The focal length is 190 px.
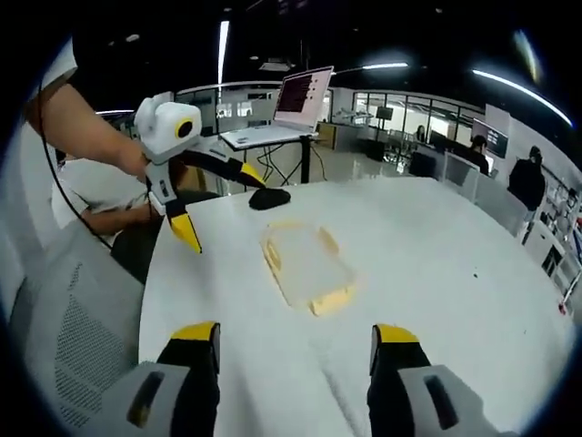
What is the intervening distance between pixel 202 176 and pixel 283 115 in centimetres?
133.4

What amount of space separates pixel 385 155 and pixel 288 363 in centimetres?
502.6

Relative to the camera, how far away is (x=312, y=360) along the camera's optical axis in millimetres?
177

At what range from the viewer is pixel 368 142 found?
426.7 centimetres

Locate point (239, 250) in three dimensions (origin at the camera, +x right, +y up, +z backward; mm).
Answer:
(-92, -31, -324)

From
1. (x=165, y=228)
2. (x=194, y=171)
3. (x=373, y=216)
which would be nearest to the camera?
(x=165, y=228)

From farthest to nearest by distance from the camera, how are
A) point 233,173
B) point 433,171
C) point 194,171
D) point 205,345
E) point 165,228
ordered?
point 433,171 > point 194,171 > point 165,228 > point 233,173 > point 205,345

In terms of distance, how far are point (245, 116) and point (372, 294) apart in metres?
5.444

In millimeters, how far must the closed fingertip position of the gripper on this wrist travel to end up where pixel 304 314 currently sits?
110

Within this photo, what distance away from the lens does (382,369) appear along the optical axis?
6.6 centimetres

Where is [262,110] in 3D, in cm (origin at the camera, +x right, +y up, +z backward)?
(-80.5, 328.1, -434.7)

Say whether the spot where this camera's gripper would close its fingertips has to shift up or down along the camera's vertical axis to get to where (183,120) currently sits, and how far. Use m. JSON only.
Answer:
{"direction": "up", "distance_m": 0.185}

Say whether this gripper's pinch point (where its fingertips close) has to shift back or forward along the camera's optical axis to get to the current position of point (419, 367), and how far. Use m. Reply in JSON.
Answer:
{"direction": "back", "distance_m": 0.074}

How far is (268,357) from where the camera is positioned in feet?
0.585

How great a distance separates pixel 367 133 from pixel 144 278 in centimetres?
530.2

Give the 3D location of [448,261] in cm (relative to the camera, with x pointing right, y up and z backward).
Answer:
(32.8, -6.1, -29.9)

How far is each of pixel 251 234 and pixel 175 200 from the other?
0.184m

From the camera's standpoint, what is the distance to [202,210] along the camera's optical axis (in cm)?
43.8

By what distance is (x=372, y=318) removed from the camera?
0.219 m

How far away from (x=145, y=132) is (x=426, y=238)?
544 millimetres

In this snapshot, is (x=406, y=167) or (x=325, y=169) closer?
(x=325, y=169)

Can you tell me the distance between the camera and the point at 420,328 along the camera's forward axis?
195 millimetres

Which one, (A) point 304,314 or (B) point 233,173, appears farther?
(B) point 233,173

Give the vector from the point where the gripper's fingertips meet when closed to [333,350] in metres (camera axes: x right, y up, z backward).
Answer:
(0.035, -0.079, -0.058)

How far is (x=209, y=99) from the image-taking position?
405.5 centimetres

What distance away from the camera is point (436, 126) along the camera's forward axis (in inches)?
129.21

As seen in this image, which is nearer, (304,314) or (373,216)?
(304,314)
